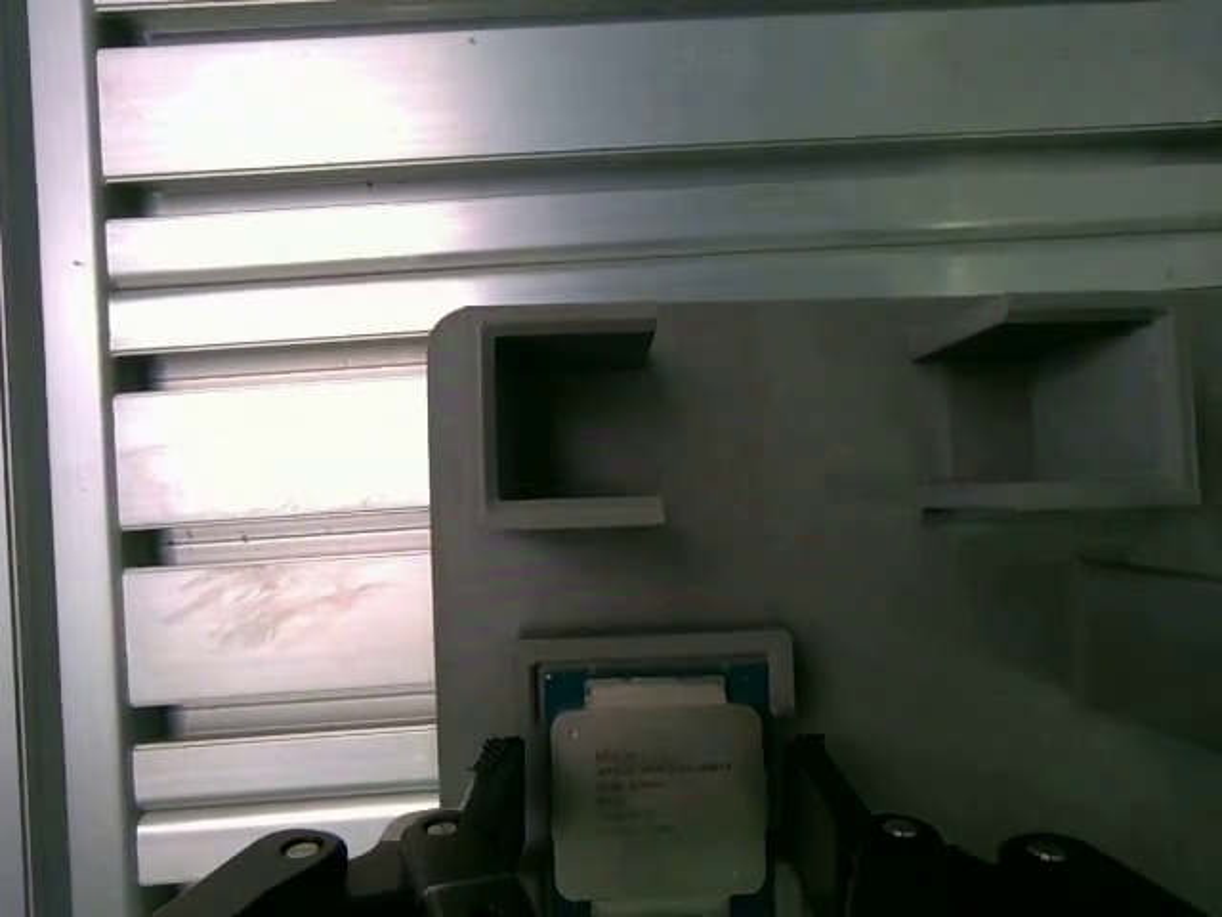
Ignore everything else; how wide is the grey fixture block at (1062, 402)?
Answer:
5 centimeters
